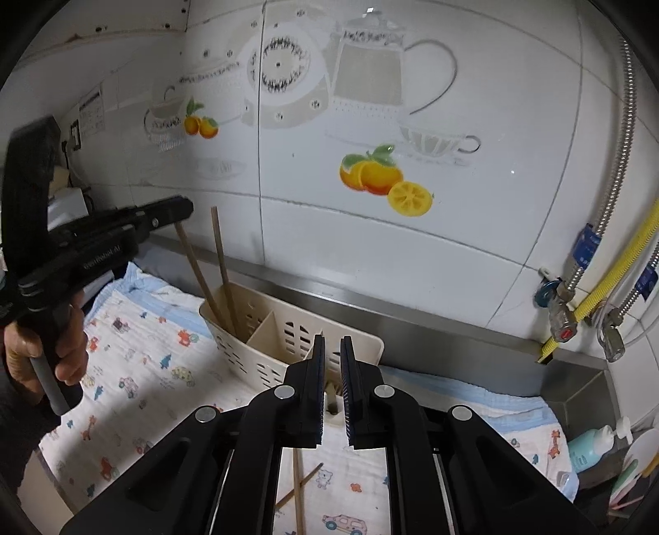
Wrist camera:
Give me the difference in range between point (464, 280) and point (270, 98), the first being farther. (Unit: cm) Just the number. 6.0
How far is point (464, 280) to point (435, 196) (cm)? Just the number. 11.1
Looking at this photo, what's the depth of point (435, 196) (cm)? Just the number. 23.0
Quick one: depth of point (253, 167) (cm)? Just the number. 27.4
Please tell me the depth of point (129, 395) as seen from the camera. (Unit: cm) Just the number. 27.8
Depth reading at point (409, 490) (cm)? Just the number. 4.0
How far does point (253, 167) sit from point (409, 490) (cm)? Just the number. 31.6
